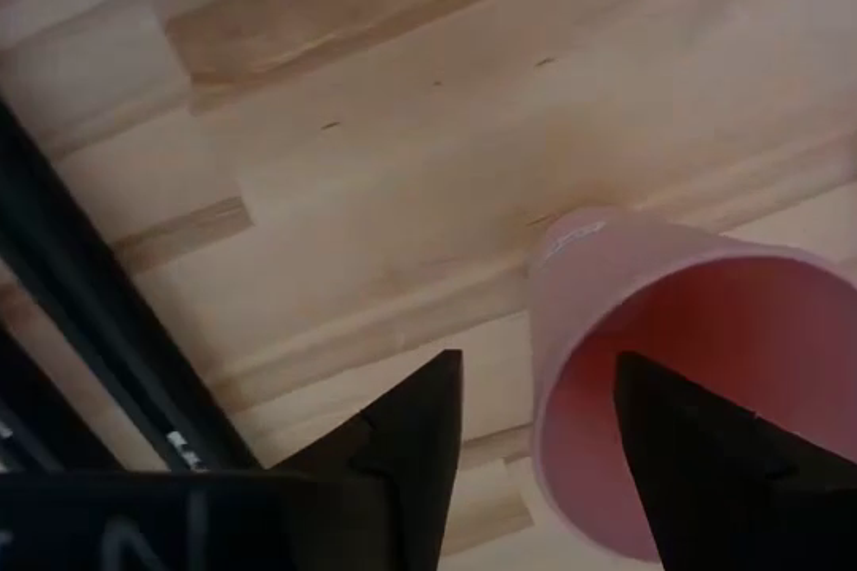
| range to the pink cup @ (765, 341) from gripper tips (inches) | 3 |
